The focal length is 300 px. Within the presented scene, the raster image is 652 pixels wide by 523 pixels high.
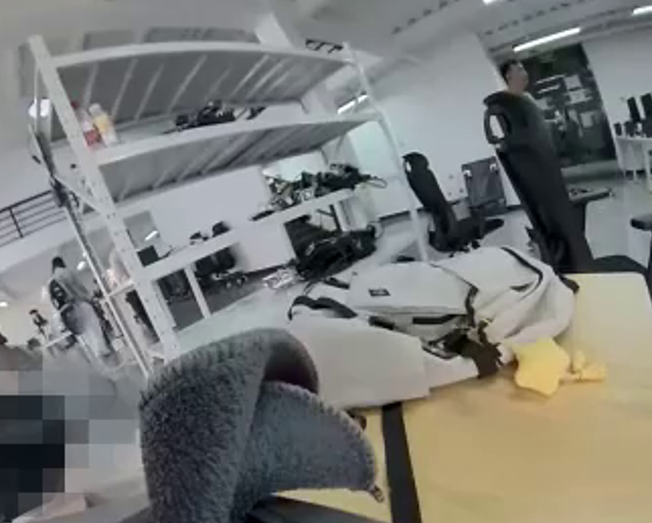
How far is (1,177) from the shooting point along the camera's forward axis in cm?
361.6

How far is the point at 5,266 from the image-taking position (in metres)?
3.616

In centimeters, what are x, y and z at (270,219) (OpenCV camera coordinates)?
(-22.9, -18.2, 133.2)

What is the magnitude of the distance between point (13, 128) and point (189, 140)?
5969 millimetres

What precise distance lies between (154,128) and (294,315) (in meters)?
1.742

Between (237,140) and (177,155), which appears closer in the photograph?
(177,155)

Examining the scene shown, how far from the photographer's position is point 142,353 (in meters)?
1.280

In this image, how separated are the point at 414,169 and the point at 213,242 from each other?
1.963 m

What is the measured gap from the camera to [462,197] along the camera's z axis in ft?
18.350

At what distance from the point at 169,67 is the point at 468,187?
17.025ft

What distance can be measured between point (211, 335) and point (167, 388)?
4.098 feet

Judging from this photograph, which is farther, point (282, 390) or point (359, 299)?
point (359, 299)

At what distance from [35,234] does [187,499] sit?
21.843 ft

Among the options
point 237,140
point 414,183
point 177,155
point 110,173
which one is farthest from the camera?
point 414,183

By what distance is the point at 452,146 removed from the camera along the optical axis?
5425mm

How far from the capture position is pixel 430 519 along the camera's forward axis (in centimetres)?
21.2

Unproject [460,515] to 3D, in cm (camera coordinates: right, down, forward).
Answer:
(13.2, 19.6, 20.9)

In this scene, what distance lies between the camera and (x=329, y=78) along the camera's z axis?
92.40 inches

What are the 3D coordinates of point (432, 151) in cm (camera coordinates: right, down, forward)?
(187.7, -191.3, 563.0)

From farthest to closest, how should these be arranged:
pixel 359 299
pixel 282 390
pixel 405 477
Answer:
pixel 359 299
pixel 405 477
pixel 282 390

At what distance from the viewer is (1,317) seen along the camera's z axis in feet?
10.892

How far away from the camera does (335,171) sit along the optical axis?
217.8 cm

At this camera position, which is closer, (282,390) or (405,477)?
(282,390)
